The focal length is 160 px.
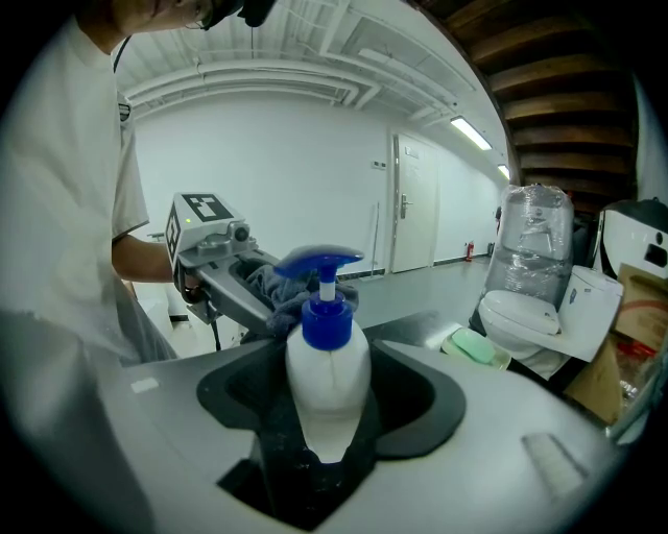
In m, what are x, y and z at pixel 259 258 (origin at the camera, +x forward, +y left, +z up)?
(0.191, 0.092, 0.006)

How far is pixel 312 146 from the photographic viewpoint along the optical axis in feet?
4.80

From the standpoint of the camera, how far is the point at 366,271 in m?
2.06

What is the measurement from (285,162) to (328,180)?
1.617 ft

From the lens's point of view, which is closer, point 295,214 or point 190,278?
point 190,278

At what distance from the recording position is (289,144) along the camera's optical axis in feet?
4.56

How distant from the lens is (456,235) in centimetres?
246.2

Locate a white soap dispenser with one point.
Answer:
(327, 370)

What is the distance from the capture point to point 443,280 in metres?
2.03

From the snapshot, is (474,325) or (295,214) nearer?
(474,325)

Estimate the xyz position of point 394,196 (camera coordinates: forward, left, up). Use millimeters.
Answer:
(1895, -816, 864)

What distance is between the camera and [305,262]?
0.206 feet

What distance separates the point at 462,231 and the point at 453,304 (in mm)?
1829

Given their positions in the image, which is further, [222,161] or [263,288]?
[222,161]

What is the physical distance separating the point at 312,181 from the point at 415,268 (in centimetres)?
195.2

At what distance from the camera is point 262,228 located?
1.53 meters

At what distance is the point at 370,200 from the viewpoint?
1814 millimetres

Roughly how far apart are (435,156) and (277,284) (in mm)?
2961
